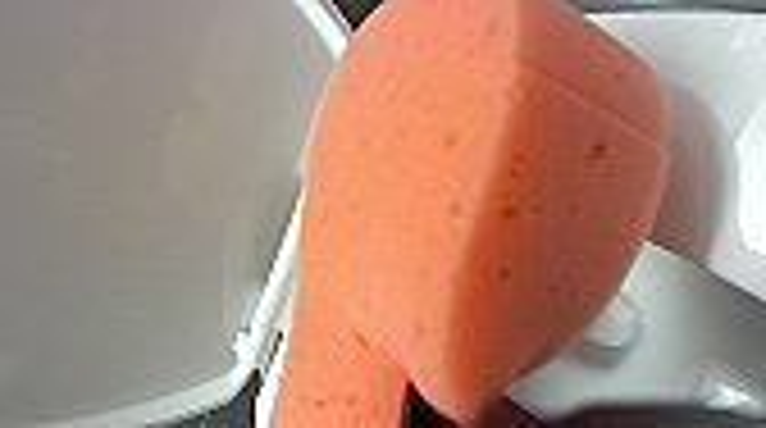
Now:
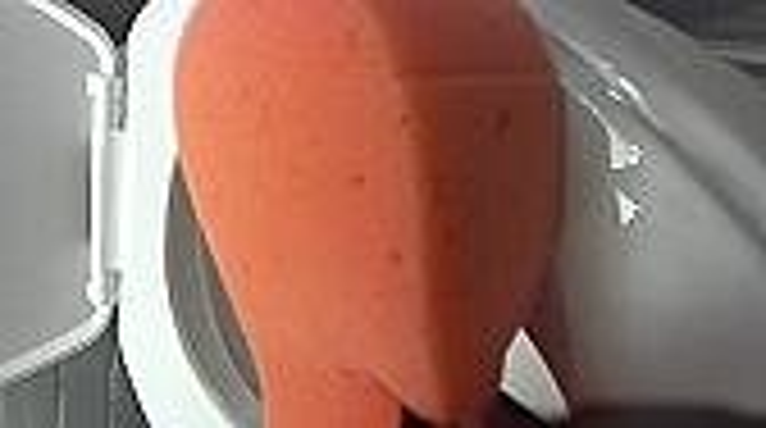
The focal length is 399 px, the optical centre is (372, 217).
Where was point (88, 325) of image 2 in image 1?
[229, 378]
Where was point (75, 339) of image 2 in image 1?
[217, 390]
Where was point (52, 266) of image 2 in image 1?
[217, 306]
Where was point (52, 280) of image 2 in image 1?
[212, 321]
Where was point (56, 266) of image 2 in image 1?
[221, 307]
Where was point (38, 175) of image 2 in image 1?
[241, 206]
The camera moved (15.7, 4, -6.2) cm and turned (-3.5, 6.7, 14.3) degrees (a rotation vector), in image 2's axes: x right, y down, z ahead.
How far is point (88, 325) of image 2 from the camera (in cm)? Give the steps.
Match in image 1: (229, 378)
Lens distortion: small
With the camera's turn undone = (229, 378) rotated by (3.5, -6.7, -14.3) degrees = (222, 393)
Shift in x = 222 − 88 = 134 px
Pixels from centre = 222 − 372 = -150 px
Depth = (focal length × move right − pixels from centre × move ahead) / shift = (399 × 15.7 − (-150) × (-6.2)) / 134 = (6264.3 − 930) / 134 = 5334.3 / 134 = 39.8 cm
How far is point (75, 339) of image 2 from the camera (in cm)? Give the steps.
Match in image 1: (217, 390)
Lens distortion: small
With the camera's turn undone = (217, 390) rotated by (3.5, -6.7, -14.3) degrees = (213, 408)
Shift in x = 213 − 75 = 138 px
Pixels from centre = 213 − 372 = -159 px
Depth = (focal length × move right − pixels from centre × move ahead) / shift = (399 × 15.7 − (-159) × (-6.2)) / 138 = (6264.3 − 985.8) / 138 = 5278.5 / 138 = 38.2 cm
